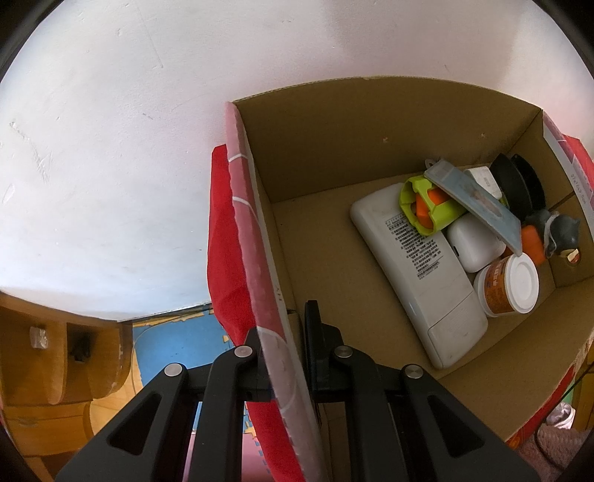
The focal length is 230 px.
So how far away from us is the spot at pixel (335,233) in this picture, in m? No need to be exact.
Around 0.18 metres.

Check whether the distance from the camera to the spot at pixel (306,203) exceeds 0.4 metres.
No

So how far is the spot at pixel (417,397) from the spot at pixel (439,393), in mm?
Somewhere around 8 millimetres.

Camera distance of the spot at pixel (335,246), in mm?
The depth is 177 millimetres.

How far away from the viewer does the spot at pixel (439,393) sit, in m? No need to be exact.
0.04 metres.

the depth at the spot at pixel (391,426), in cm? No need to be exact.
Estimated at 4 centimetres.

